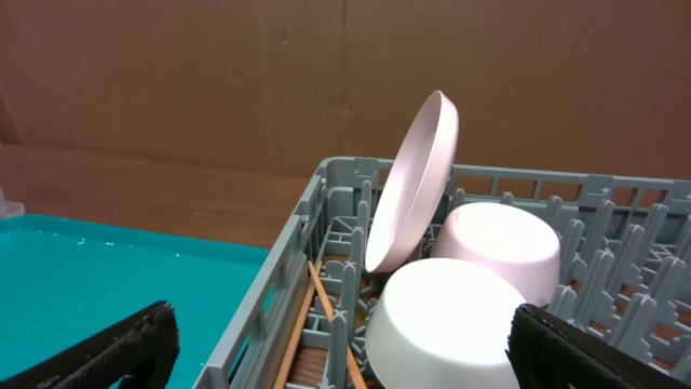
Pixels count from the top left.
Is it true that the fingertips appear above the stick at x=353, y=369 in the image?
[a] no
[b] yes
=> b
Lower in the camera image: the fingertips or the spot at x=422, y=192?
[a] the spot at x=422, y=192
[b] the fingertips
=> b
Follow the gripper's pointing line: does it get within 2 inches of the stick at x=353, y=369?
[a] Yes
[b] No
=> b
